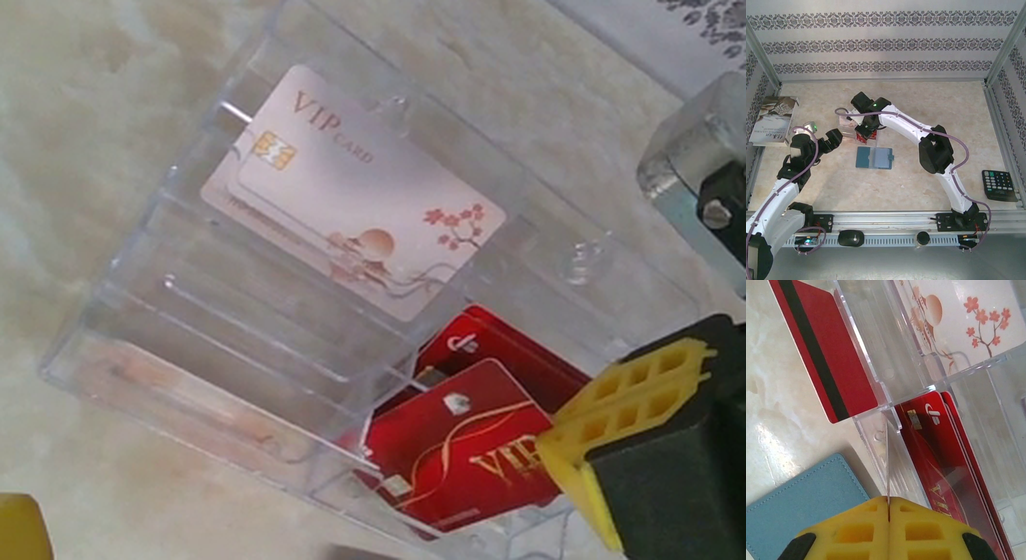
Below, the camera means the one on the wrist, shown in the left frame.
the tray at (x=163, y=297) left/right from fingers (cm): left 9
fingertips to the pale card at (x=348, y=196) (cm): 16
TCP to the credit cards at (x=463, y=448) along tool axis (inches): 5
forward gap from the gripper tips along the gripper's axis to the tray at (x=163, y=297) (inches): 7
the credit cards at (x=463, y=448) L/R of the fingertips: right
